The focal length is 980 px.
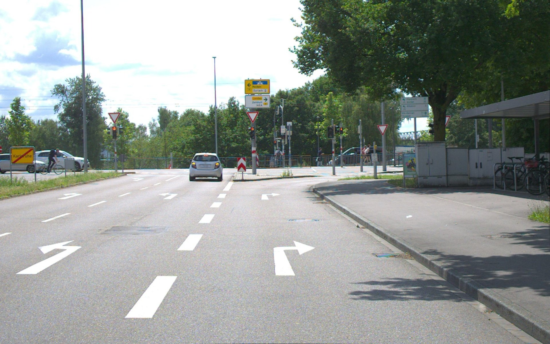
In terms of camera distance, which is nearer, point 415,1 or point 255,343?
point 255,343

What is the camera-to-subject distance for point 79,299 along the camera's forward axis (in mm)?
10067

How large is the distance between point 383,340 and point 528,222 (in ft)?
37.5

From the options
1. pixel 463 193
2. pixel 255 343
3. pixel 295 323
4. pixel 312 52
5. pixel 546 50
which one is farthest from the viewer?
pixel 312 52

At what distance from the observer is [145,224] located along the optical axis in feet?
68.1

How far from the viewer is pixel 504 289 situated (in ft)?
33.8

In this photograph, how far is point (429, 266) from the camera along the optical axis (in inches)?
531

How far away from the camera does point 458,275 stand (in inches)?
458

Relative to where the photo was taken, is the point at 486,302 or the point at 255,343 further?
the point at 486,302

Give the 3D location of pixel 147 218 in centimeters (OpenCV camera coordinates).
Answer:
(-290, 114, 2267)

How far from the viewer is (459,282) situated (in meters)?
11.6

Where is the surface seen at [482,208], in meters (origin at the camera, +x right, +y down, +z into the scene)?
(4.87, 0.92, 22.86)

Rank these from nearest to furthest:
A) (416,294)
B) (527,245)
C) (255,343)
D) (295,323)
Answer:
(255,343) < (295,323) < (416,294) < (527,245)

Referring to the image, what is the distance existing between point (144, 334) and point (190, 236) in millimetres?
9601

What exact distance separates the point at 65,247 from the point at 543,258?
7.36 m

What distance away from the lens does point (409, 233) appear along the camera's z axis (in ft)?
56.9

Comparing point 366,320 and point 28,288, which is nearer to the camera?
point 366,320

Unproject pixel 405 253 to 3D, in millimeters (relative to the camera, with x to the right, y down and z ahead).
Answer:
(2046, 1300, 15162)

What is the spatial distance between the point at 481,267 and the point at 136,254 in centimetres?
534

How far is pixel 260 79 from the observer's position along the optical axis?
211ft

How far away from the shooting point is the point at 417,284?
37.8 ft

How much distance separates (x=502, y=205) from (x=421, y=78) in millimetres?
14473

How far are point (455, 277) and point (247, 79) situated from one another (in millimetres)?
53459
